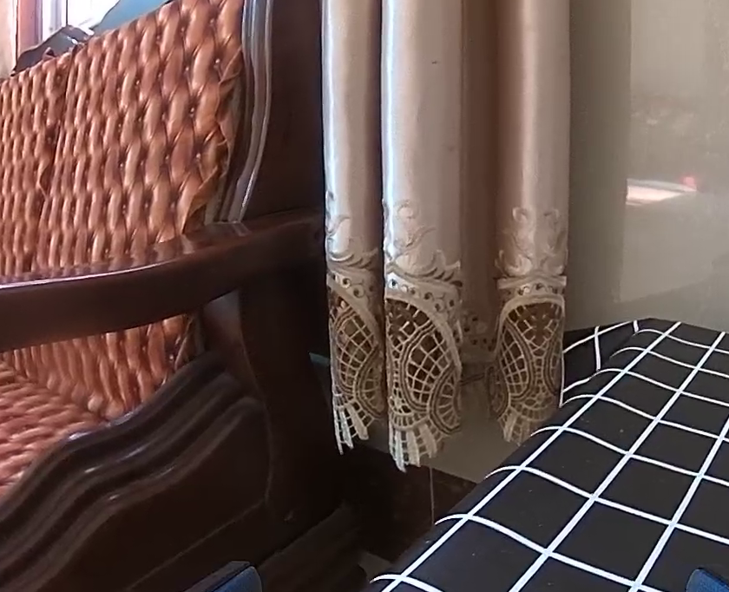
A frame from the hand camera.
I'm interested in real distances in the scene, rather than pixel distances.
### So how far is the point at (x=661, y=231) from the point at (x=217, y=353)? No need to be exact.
~43 cm.

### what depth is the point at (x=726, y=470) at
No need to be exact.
~27 cm.

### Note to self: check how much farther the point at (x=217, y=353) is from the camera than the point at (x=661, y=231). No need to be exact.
~11 cm.

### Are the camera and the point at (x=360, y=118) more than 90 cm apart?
No.

